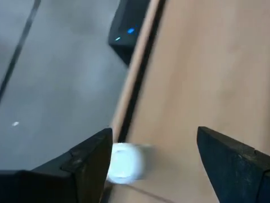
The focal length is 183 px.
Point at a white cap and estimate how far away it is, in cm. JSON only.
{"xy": [124, 162], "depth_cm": 21.6}
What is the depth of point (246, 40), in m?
0.310
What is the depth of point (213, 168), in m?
0.086
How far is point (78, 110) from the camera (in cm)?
136.3
